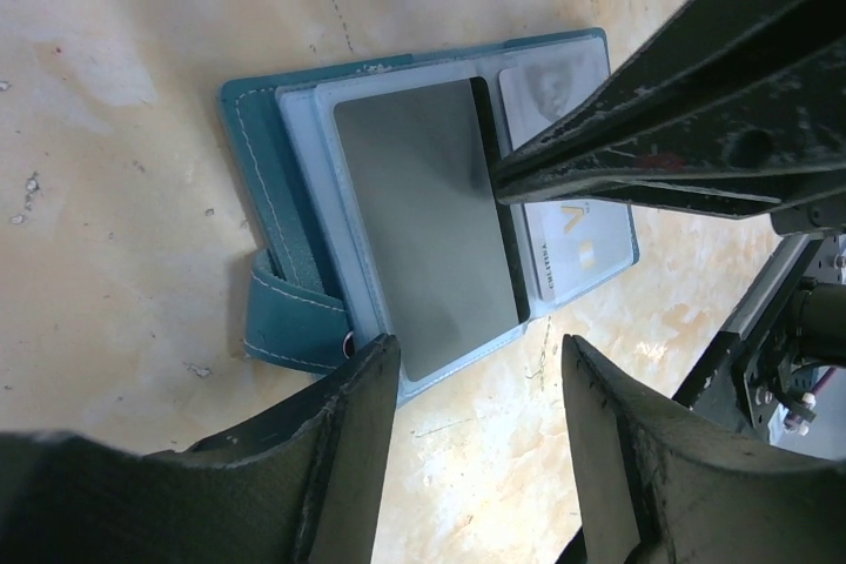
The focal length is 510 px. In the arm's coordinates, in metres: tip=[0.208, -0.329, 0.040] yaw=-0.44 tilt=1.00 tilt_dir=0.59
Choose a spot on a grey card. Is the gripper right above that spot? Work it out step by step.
Grey card: at (409, 132)
Going straight down, the gripper lands at: (442, 339)
Error right in the picture ≈ -0.013 m
Error up in the picture ≈ 0.063 m
Picture right, in the arm's axes = (cos(yaw), sin(yaw)) = (cos(-0.44), sin(-0.44)) = (0.905, -0.426)
Picture up, in the arm's axes = (-sin(yaw), cos(yaw)) = (0.426, 0.905)
Move = error right × picture right + error up × picture up = -0.013 × (0.905, -0.426) + 0.063 × (0.426, 0.905) = (0.015, 0.063) m
New position = tip + move = (0.208, -0.329) + (0.015, 0.063) = (0.223, -0.266) m
Length of the move = √(0.015² + 0.063²) = 0.065 m
Lined up (within 0.02 m)? 0.065 ≥ 0.02, so no
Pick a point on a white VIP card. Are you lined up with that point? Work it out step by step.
White VIP card: at (578, 228)
Going straight down, the gripper lands at: (442, 339)
Error right in the picture ≈ 0.063 m
Error up in the picture ≈ 0.037 m
Picture right, in the arm's axes = (cos(yaw), sin(yaw)) = (cos(-0.44), sin(-0.44)) = (0.905, -0.426)
Picture up, in the arm's axes = (-sin(yaw), cos(yaw)) = (0.426, 0.905)
Move = error right × picture right + error up × picture up = 0.063 × (0.905, -0.426) + 0.037 × (0.426, 0.905) = (0.073, 0.007) m
New position = tip + move = (0.208, -0.329) + (0.073, 0.007) = (0.281, -0.322) m
Length of the move = √(0.073² + 0.007²) = 0.073 m
Lined up (within 0.02 m)? 0.073 ≥ 0.02, so no
